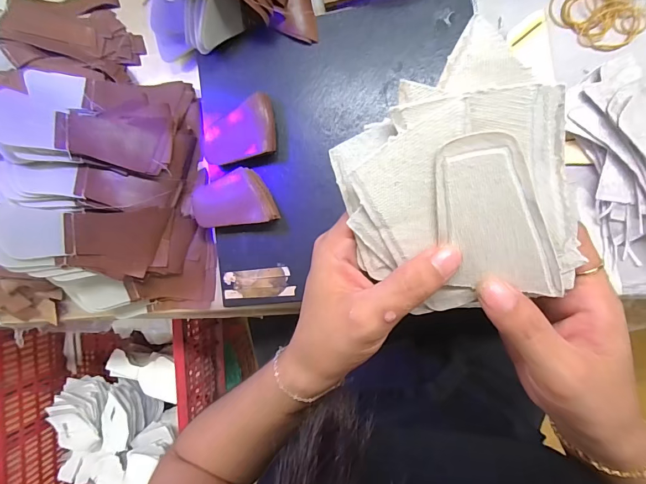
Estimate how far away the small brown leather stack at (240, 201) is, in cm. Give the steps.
Opposite edges: (190, 210), (279, 211)
Actual size ≈ 9.7 cm
Size in the image = √((279 - 190)² + (211 - 210)²) = 89 px
Focal length ≈ 370 px
Distance = focal length · actual size / size in the image = 370 · 9.7 / 89 = 40.3 cm
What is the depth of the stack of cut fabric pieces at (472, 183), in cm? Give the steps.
Opposite edges: (474, 15), (474, 307)
Actual size ≈ 13.8 cm
Size in the image = 307 - 15 = 292 px
Distance = focal length · actual size / size in the image = 370 · 13.8 / 292 = 17.5 cm
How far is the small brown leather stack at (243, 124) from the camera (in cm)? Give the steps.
Opposite edges: (202, 141), (275, 120)
Actual size ≈ 8.0 cm
Size in the image = √((275 - 202)² + (141 - 120)²) = 76 px
Distance = focal length · actual size / size in the image = 370 · 8.0 / 76 = 38.9 cm
